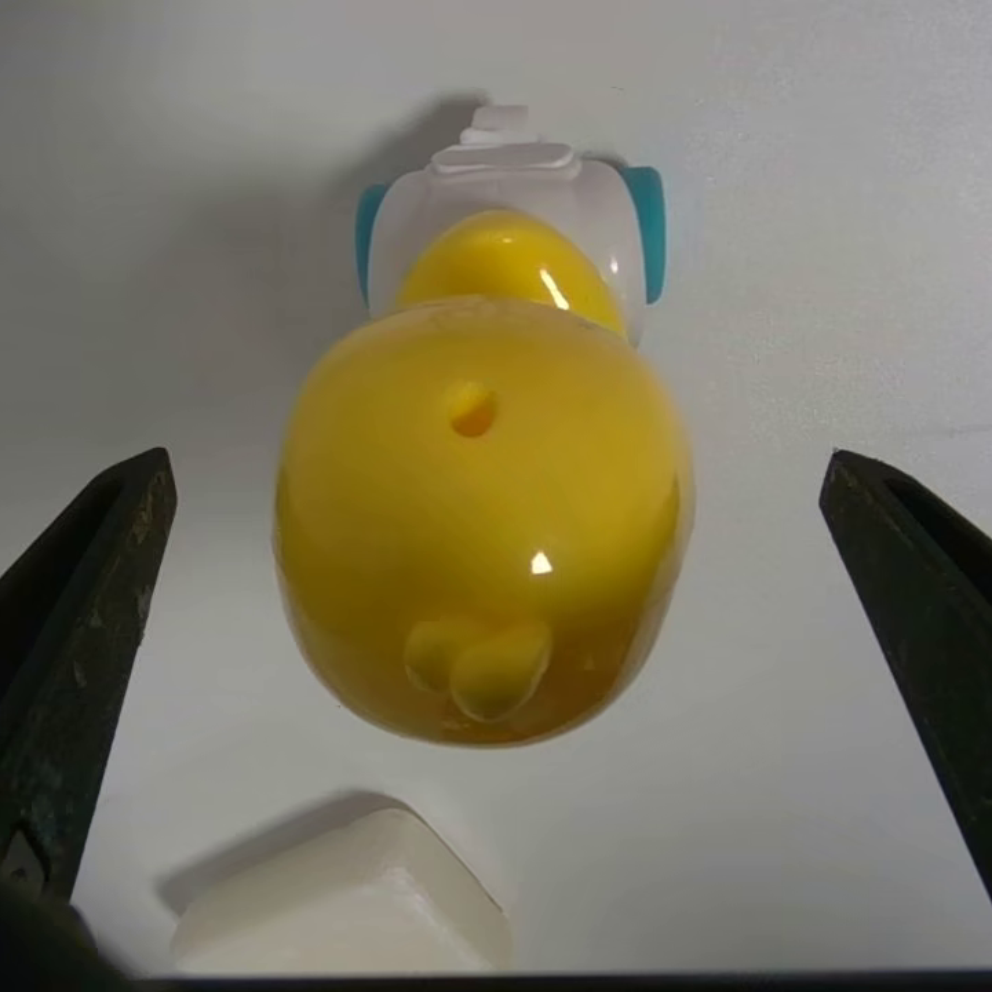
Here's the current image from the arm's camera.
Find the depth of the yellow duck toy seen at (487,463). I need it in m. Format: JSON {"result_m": 0.080}
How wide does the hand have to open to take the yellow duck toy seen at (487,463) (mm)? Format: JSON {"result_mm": 42}
